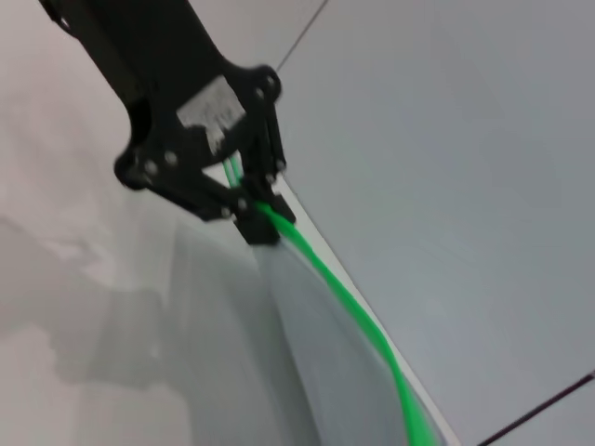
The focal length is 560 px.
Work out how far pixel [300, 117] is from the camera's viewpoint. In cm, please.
about 58.9 cm
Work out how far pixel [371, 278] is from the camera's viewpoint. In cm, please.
about 52.4 cm
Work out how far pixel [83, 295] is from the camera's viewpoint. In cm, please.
about 32.7 cm
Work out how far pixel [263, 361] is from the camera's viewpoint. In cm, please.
about 38.3 cm
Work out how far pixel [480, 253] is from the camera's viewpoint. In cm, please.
about 45.9 cm
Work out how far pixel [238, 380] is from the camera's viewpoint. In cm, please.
about 35.8 cm
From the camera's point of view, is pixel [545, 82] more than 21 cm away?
yes
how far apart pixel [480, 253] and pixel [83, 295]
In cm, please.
about 30.1 cm
